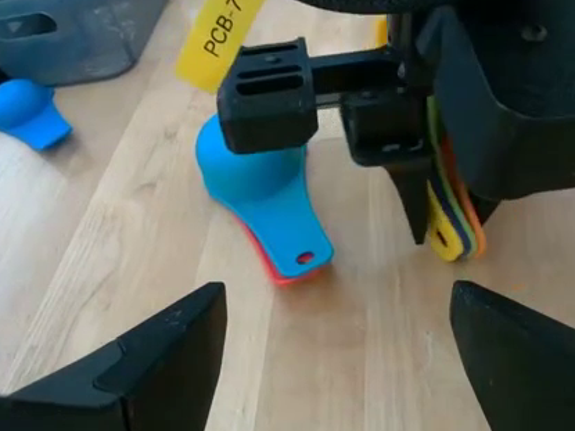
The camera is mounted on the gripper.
[request] Which of these two is further from the camera: the surface at (338, 208), the surface at (130, 15)?
[reply] The surface at (130, 15)
[request] depth of the surface at (96, 97)
[reply] 0.398 metres
[request] which is deeper the surface at (22, 327) or the surface at (535, 155)
[reply] The surface at (22, 327)
[request] How far away does the surface at (45, 306) sit from the point where this was shot?
[reply] 0.261 metres
[request] how far away is the surface at (565, 142) from the camera in this shot
[reply] 0.094 metres
